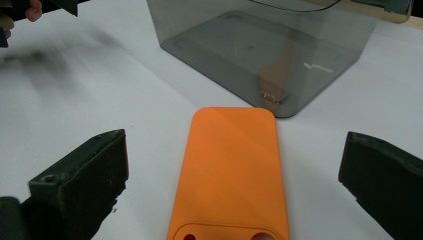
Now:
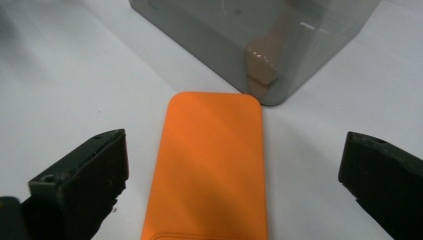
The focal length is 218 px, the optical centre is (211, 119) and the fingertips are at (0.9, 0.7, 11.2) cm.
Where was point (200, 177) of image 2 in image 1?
[222, 175]
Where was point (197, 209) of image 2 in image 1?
[220, 202]
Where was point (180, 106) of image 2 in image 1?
[202, 118]
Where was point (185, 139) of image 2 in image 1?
[208, 144]
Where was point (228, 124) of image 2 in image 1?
[247, 131]
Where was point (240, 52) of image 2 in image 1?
[254, 77]
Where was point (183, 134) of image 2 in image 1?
[206, 140]
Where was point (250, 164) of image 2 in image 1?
[269, 164]
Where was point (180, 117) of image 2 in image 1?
[203, 127]
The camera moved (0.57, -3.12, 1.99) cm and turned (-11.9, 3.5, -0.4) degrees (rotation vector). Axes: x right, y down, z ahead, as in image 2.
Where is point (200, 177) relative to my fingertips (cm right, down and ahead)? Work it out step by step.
In image 1: (222, 175)
Lens distortion: small
Corrected for the turn = (222, 175) rotated by (11.9, -3.5, 0.4) degrees = (208, 129)
Shift in y = 129 - 177 = -48 px
Pixels from centre = 129 - 119 = 10 px
Depth = (focal length * move down - pixels from centre * move ahead) / shift = (218 * (-3.12) - 10 * 1.99) / (-48) = (-680.16 - 19.9) / (-48) = -700.06 / (-48) = 14.6 cm
Right of the camera = (x - centre x) * depth / focal length = (200 - 211) * 14.6 / 218 = -0.7 cm
Down from the camera = (y - centre y) * depth / focal length = (177 - 119) * 14.6 / 218 = 3.9 cm
Offset = (right, down, depth) - fingertips = (-0.7, 3.9, 14.6) - (0.9, 0.7, 11.2) = (-1.6, 3.2, 3.4) cm
Would closing now pinch that exact spot? no
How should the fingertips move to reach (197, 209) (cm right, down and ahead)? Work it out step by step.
In image 1: (220, 202)
Lens distortion: small
Corrected for the turn = (220, 202) rotated by (11.9, -3.5, 0.4) degrees = (206, 153)
Shift in y = 153 - 209 = -56 px
Pixels from centre = 153 - 119 = 34 px
Depth = (focal length * move down - pixels from centre * move ahead) / shift = (218 * (-3.12) - 34 * 1.99) / (-56) = (-680.16 - 67.66) / (-56) = -747.82 / (-56) = 13.4 cm
Right of the camera = (x - centre x) * depth / focal length = (197 - 211) * 13.4 / 218 = -0.9 cm
Down from the camera = (y - centre y) * depth / focal length = (209 - 119) * 13.4 / 218 = 5.5 cm
Offset = (right, down, depth) - fingertips = (-0.9, 5.5, 13.4) - (0.9, 0.7, 11.2) = (-1.8, 4.8, 2.2) cm
Would closing now pinch that exact spot? no
